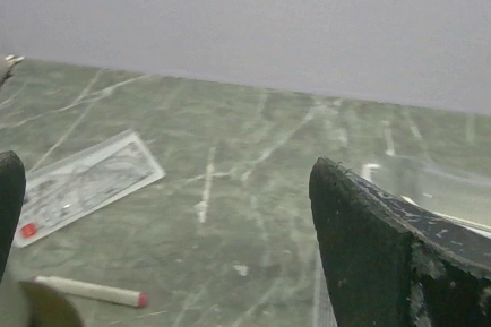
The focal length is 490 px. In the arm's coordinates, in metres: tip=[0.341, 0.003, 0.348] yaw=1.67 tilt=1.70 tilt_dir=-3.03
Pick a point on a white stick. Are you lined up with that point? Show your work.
White stick: at (85, 291)
Spot straight below the gripper: below the image
Gap right in the image ≈ -0.069 m
Gap up in the image ≈ 0.114 m
Image right, in the arm's axes = (cos(yaw), sin(yaw)) = (cos(1.67), sin(1.67)) = (-0.099, 0.995)
Image up, in the arm's axes = (-sin(yaw), cos(yaw)) = (-0.995, -0.099)
Move = gap right · image right + gap up · image up = -0.069 · (-0.099, 0.995) + 0.114 · (-0.995, -0.099) = (-0.107, -0.080) m
New position = tip + move = (0.341, 0.003) + (-0.107, -0.080) = (0.234, -0.077) m
Distance to move = √((-0.107)² + (-0.080)²) = 0.134 m
Lined up (within 0.02 m)? 0.134 ≥ 0.02, so no
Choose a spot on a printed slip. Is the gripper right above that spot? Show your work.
Printed slip: at (85, 184)
Spot straight below the gripper: below the image
Gap right in the image ≈ -0.088 m
Gap up in the image ≈ 0.236 m
Image right, in the arm's axes = (cos(yaw), sin(yaw)) = (cos(1.67), sin(1.67)) = (-0.099, 0.995)
Image up, in the arm's axes = (-sin(yaw), cos(yaw)) = (-0.995, -0.099)
Move = gap right · image right + gap up · image up = -0.088 · (-0.099, 0.995) + 0.236 · (-0.995, -0.099) = (-0.226, -0.111) m
New position = tip + move = (0.341, 0.003) + (-0.226, -0.111) = (0.115, -0.108) m
Distance to move = √((-0.226)² + (-0.111)²) = 0.252 m
Lined up (within 0.02 m)? 0.252 ≥ 0.02, so no
